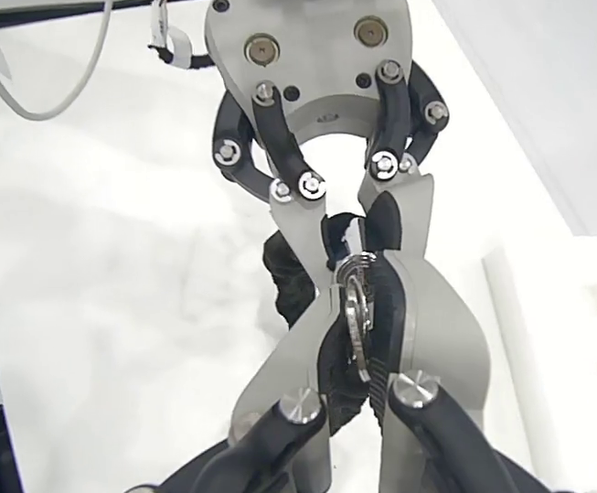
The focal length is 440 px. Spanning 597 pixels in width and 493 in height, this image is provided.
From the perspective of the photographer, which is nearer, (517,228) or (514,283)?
(514,283)

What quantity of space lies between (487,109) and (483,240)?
0.193 meters

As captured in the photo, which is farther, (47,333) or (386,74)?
(47,333)

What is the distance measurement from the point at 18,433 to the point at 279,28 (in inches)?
14.65

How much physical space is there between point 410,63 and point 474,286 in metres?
0.344

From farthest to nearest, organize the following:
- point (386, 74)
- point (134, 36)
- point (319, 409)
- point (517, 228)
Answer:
point (134, 36)
point (517, 228)
point (386, 74)
point (319, 409)

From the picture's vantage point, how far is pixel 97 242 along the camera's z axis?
436 millimetres

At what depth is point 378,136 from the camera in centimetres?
16.0

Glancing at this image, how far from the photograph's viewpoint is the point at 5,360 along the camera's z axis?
385 mm

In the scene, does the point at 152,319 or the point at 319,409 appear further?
the point at 152,319

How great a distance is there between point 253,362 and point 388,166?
28.8cm

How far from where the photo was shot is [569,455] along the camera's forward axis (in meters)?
0.349

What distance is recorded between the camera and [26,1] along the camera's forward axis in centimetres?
132.5

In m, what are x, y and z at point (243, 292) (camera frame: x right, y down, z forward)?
(-0.056, 0.046, 0.427)

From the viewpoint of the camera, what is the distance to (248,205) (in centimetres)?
46.7

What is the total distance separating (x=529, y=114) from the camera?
1.409 meters

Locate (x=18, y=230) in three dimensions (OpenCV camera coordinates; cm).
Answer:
(-25.6, -1.3, 43.5)

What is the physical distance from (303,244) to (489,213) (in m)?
0.395

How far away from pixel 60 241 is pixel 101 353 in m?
0.114

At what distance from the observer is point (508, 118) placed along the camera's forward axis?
1.394 metres

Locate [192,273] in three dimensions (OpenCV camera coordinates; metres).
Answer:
(-0.103, 0.028, 0.431)

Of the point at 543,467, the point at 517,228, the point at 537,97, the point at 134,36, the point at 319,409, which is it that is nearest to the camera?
the point at 319,409

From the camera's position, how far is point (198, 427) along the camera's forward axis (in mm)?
373
